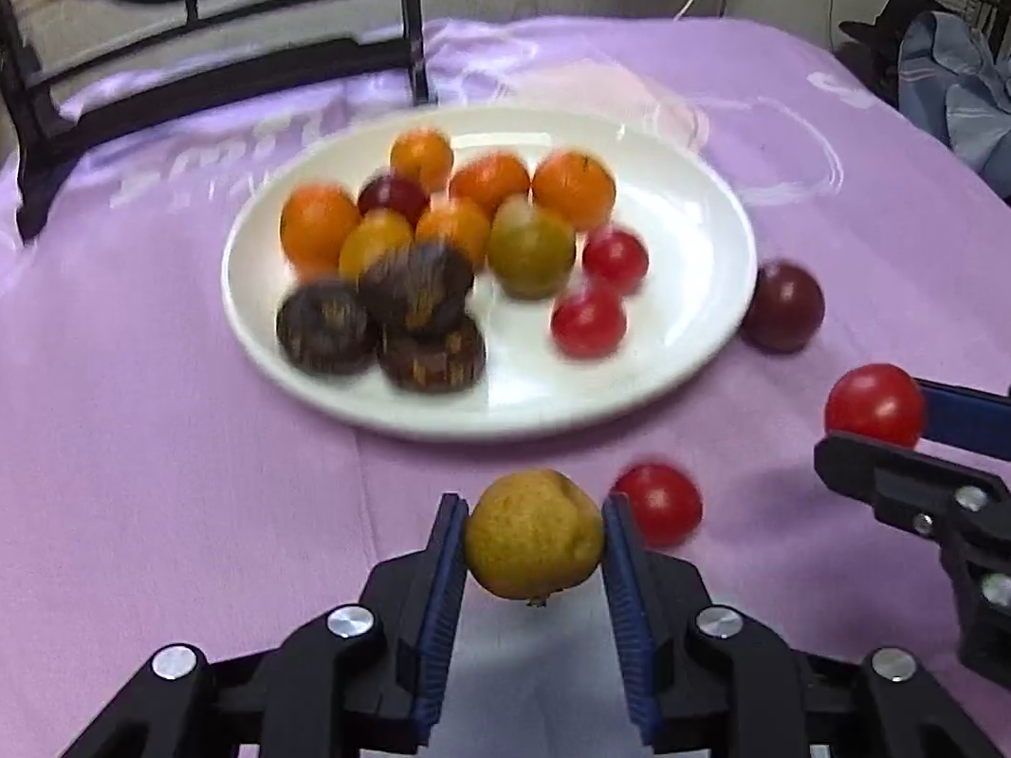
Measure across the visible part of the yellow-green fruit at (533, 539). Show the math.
True size ≈ 2.5 cm
Opposite edges: (502, 477), (560, 591)
Size in pixels = sqrt((560 - 502)^2 + (591 - 477)^2) = 128 px
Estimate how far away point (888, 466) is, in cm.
12.1
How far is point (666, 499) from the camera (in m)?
0.184
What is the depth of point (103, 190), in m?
0.357
